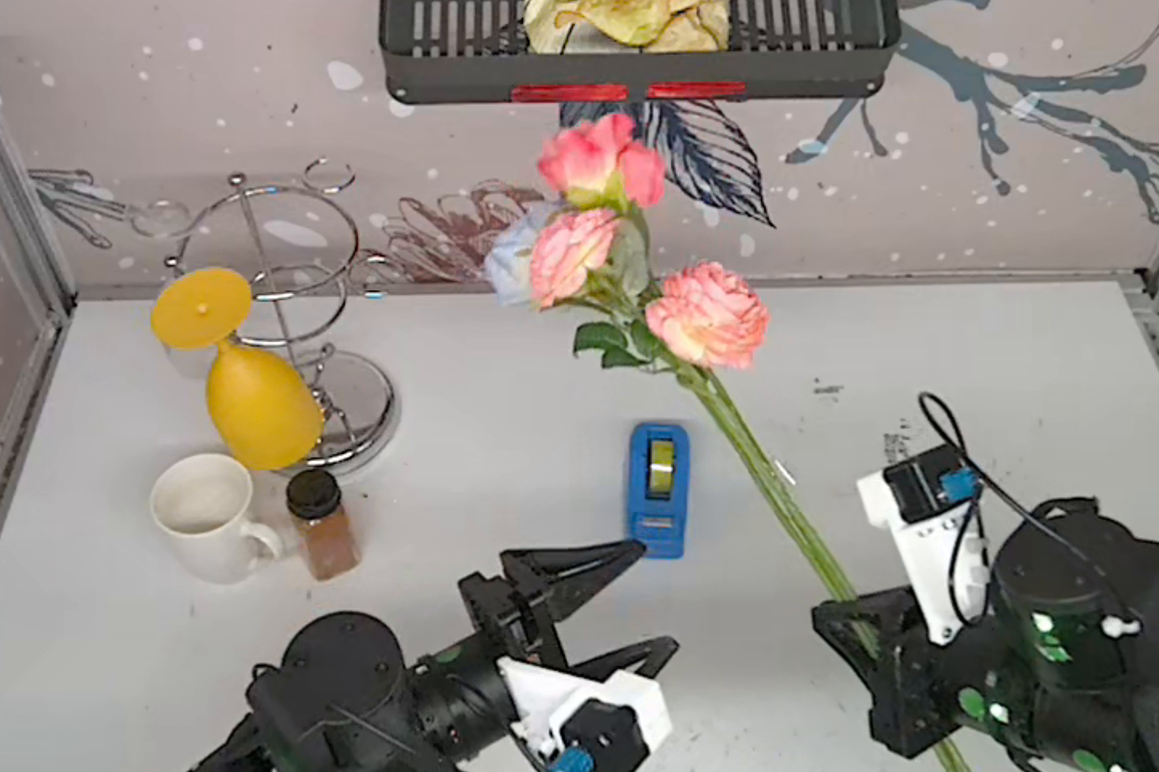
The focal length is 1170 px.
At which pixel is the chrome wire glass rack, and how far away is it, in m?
(291, 233), 1.225 m
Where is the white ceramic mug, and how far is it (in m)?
(203, 503), 0.991 m
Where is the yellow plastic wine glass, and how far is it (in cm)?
(260, 410), 92.1 cm
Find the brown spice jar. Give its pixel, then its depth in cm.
(313, 496), 94.8 cm
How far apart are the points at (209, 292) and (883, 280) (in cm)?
74.8
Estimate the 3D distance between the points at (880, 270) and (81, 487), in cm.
84.8
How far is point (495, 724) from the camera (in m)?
0.610
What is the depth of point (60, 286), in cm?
125.3
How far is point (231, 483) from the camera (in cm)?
96.8
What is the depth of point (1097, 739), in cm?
51.2
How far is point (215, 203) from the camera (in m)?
0.969
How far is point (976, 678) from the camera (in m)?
0.561
